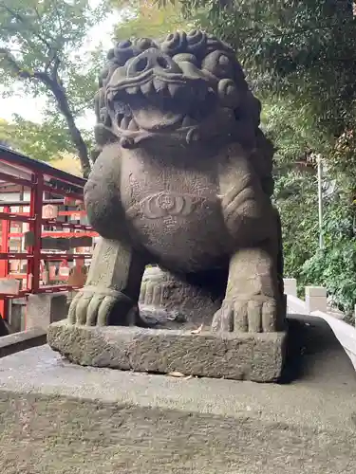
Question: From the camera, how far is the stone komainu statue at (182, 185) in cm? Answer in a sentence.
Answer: That's 235 cm.

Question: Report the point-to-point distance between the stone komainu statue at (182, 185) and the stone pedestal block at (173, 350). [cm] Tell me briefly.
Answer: Best guess: 58 cm.

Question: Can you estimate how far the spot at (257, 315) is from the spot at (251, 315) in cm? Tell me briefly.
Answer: Just about 2 cm.

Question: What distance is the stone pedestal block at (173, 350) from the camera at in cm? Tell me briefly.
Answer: Close to 216 cm.

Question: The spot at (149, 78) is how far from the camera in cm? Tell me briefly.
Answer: Depth: 220 cm.

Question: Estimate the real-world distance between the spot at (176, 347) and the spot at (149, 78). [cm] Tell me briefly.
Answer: approx 89 cm

